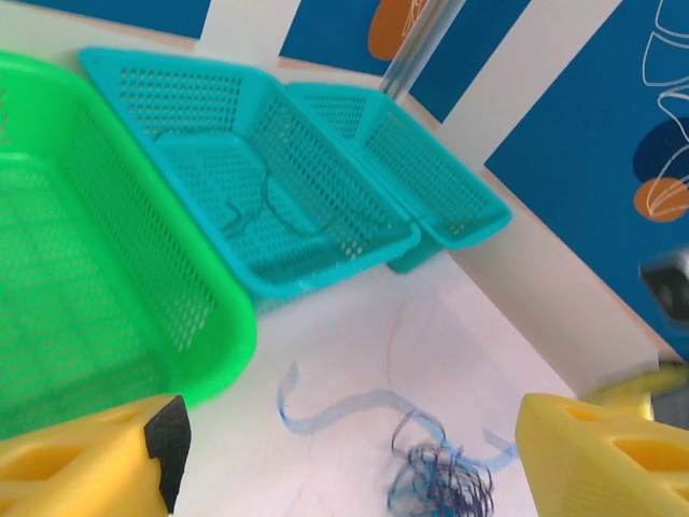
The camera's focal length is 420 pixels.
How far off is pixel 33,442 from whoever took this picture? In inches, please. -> The camera is 2.8 inches from pixel 33,442.
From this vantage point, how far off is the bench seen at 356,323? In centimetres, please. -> The camera is 50.5 centimetres from the bench seen at 356,323.
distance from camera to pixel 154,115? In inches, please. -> Maybe 20.4 inches.
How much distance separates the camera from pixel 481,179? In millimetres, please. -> Pixel 481,179 sits about 738 millimetres away.
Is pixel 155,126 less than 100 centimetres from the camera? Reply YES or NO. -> YES.
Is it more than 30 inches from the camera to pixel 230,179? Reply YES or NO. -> NO.
